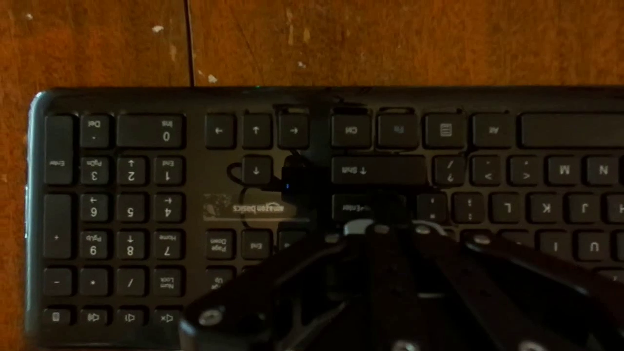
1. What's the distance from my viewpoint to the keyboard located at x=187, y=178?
It's roughly 186 millimeters from the lens.
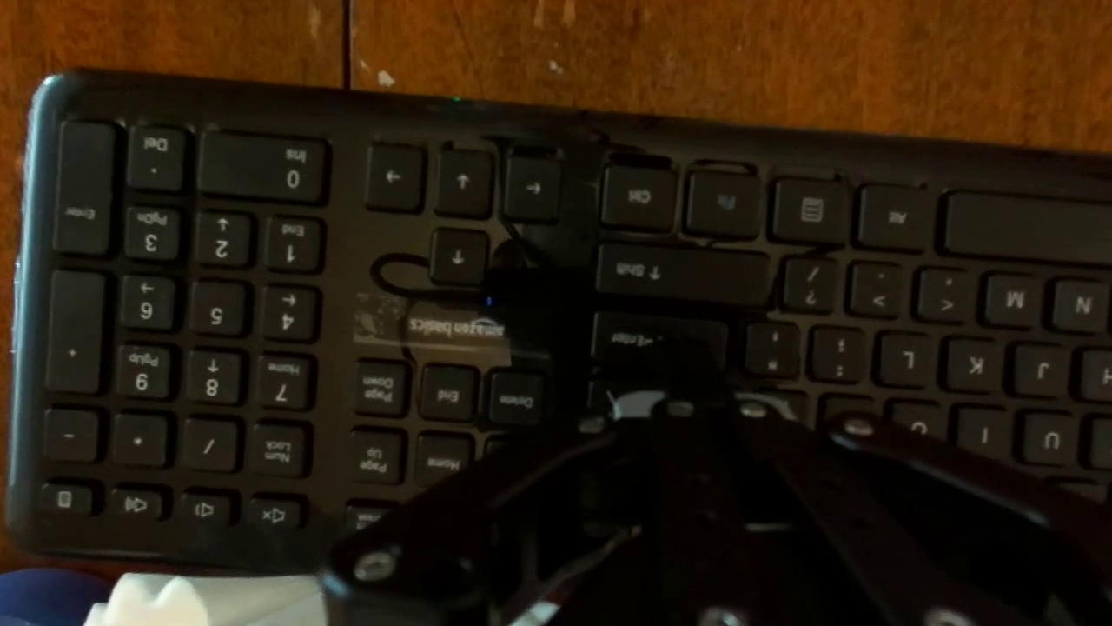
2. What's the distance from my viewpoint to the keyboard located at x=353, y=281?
It's roughly 177 millimeters from the lens.
